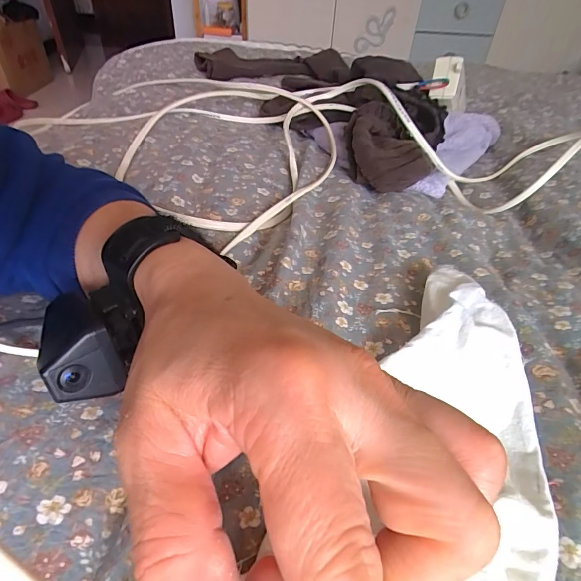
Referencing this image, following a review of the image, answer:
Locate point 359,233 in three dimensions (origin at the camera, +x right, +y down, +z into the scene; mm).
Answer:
(64, -53, 353)

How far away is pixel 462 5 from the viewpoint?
1857 mm

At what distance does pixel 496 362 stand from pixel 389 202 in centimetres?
22.3

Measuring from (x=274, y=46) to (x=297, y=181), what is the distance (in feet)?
2.143

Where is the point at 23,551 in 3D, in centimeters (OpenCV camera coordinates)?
(-10.7, 10.4, 15.1)

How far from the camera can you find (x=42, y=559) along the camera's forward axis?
0.495 feet

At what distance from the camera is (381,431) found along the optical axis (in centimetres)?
9.5

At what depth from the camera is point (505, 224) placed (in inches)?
15.60

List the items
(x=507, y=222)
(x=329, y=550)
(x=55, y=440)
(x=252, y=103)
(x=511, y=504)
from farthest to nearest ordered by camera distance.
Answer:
(x=252, y=103)
(x=507, y=222)
(x=55, y=440)
(x=511, y=504)
(x=329, y=550)

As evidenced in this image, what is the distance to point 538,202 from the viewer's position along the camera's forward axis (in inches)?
15.70

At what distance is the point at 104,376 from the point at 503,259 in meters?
0.344

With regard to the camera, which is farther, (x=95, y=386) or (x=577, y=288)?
(x=577, y=288)

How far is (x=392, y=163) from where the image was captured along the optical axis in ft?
1.286

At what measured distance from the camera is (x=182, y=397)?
10.2 centimetres

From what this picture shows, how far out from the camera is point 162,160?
41.2 cm

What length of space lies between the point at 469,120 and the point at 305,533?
598 millimetres

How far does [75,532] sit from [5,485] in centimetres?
3.9

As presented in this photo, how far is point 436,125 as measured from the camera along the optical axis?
1.558 ft

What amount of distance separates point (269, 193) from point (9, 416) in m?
0.292

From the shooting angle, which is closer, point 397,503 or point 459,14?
point 397,503

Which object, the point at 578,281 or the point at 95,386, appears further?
the point at 578,281

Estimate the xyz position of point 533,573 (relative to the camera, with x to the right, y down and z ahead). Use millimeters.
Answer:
(98, 114, 152)

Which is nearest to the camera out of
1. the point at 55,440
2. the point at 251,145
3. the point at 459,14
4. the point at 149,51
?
the point at 55,440
